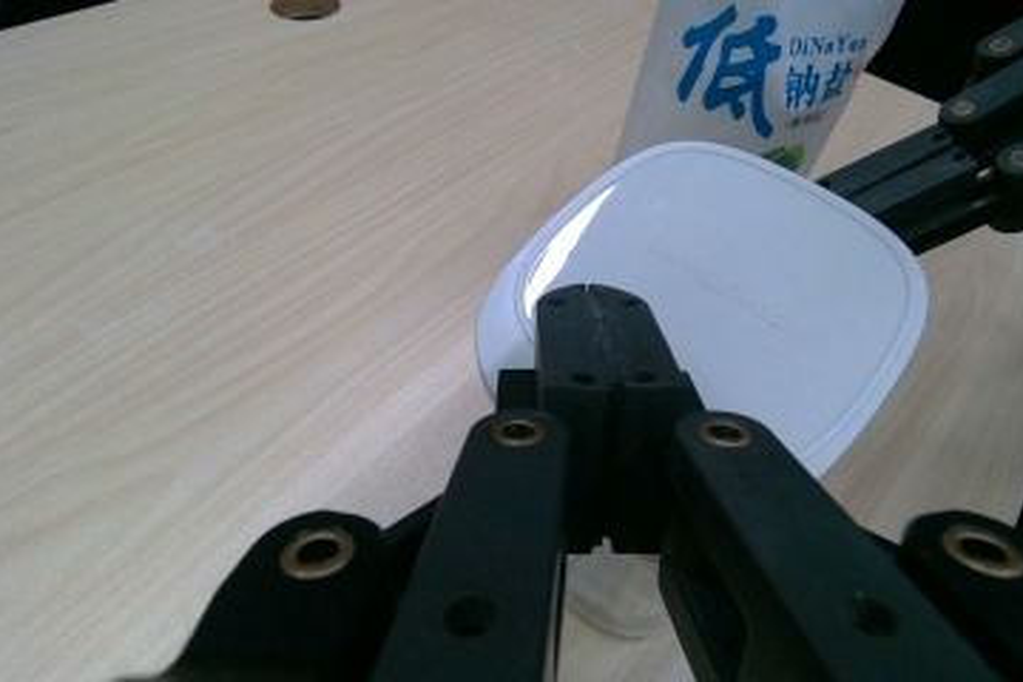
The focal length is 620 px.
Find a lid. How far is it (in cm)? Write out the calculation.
Location: (777, 279)
Edge pixels: (523, 247), (914, 347)
Size in pixels = sqrt((914 - 523)**2 + (347 - 247)**2) = 404 px
True size ~ 7.9 cm
Depth = focal length * true size / size in pixels = 620 * 7.9 / 404 = 12.1 cm
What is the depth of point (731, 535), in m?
0.061
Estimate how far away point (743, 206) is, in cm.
13.4
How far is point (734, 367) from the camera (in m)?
0.111
